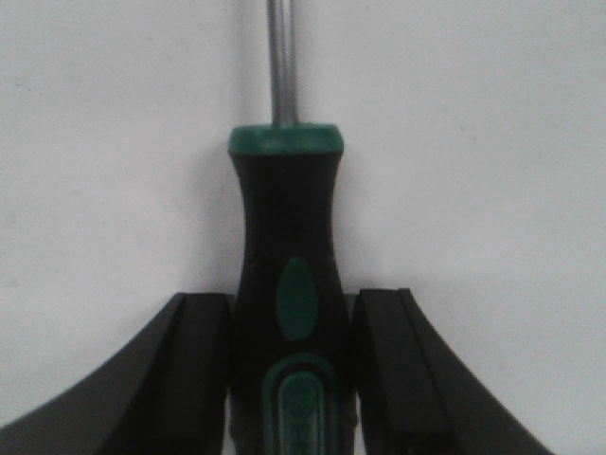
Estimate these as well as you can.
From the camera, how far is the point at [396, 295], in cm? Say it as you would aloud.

ten centimetres

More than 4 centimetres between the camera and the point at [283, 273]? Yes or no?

yes

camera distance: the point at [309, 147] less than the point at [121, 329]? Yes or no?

yes

